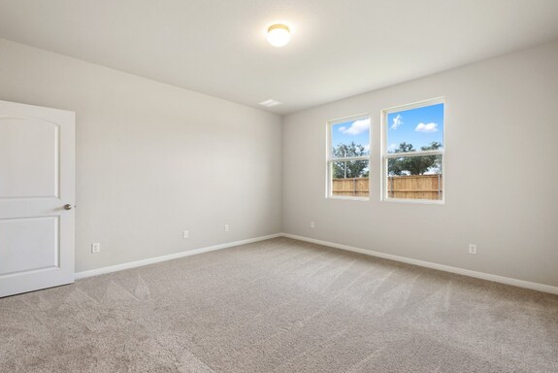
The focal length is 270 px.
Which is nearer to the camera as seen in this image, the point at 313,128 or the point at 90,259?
the point at 90,259

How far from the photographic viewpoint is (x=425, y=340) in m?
2.11

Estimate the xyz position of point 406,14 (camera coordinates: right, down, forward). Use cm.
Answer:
(114, -155, 244)

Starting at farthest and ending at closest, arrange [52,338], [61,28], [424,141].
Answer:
[424,141] → [61,28] → [52,338]

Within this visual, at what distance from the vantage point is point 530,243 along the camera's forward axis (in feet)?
10.3

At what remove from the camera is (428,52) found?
10.4 feet

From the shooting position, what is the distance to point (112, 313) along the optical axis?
244 cm

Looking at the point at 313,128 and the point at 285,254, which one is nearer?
the point at 285,254

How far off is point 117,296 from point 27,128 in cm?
204

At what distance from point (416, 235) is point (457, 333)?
1932 mm

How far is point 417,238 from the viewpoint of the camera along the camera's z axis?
3989mm

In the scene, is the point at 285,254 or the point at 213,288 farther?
the point at 285,254

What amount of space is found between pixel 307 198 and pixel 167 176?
270cm

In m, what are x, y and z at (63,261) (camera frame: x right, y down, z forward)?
(-2.47, 0.86, 3.03)

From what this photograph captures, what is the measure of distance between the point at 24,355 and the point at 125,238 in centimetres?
193

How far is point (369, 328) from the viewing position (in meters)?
2.27

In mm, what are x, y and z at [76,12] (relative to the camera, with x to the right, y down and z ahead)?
(-1833, -1573, 2364)

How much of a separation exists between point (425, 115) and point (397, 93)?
53 cm

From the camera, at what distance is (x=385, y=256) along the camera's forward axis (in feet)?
14.2

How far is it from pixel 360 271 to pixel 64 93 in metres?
4.36

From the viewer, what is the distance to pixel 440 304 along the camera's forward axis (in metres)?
2.73

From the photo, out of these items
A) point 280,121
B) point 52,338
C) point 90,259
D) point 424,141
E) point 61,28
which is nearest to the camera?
point 52,338

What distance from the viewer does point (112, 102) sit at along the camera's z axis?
3.53 m
